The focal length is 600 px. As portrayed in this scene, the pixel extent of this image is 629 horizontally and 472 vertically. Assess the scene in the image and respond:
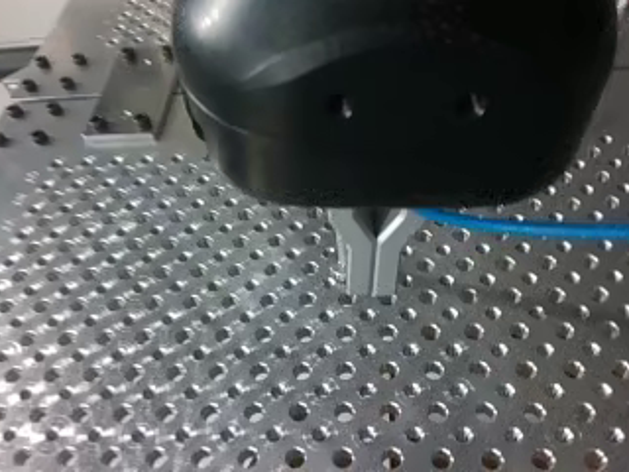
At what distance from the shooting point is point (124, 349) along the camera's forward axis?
0.965 feet

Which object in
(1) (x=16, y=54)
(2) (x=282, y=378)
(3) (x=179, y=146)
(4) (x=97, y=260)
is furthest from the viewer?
(1) (x=16, y=54)

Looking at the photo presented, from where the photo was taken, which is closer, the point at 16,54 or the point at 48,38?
the point at 48,38

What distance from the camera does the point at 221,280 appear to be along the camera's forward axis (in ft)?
1.035

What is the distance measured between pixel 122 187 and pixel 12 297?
9.0cm

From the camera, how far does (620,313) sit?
276mm

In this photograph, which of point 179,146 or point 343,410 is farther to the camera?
point 179,146

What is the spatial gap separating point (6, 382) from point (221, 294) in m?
0.109

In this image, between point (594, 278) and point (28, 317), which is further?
point (28, 317)

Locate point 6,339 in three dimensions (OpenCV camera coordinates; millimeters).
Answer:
(-156, 52, 306)

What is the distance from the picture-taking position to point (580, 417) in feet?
0.806

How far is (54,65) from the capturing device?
469 mm

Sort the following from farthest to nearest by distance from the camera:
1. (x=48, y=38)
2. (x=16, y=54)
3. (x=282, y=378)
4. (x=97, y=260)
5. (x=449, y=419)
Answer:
1. (x=16, y=54)
2. (x=48, y=38)
3. (x=97, y=260)
4. (x=282, y=378)
5. (x=449, y=419)

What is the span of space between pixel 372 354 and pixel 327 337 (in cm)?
2.4

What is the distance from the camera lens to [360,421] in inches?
10.06

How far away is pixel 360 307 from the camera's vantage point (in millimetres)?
294

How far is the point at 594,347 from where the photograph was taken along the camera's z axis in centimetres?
26.4

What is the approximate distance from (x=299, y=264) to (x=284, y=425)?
8.9cm

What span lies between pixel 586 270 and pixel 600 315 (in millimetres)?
27

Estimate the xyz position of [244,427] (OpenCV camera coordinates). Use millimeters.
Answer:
(-31, 84, 260)

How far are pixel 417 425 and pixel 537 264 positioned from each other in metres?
0.107

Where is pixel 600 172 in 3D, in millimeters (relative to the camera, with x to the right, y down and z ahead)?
(161, -36, 335)

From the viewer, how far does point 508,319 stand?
280mm
